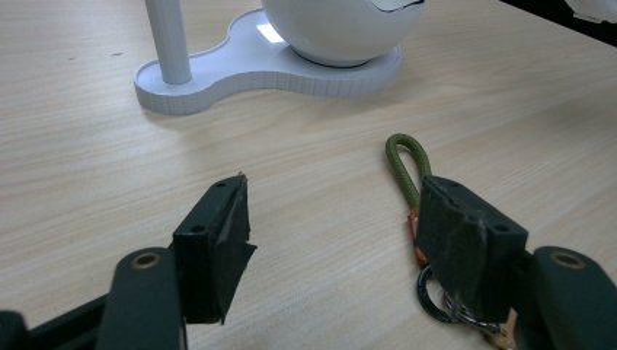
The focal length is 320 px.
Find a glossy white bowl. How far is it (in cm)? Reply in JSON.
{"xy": [339, 32], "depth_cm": 22.4}
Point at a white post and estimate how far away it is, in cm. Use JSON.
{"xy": [166, 25], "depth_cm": 19.4}
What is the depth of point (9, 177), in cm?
16.2
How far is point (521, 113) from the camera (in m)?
0.280
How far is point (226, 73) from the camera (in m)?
0.236
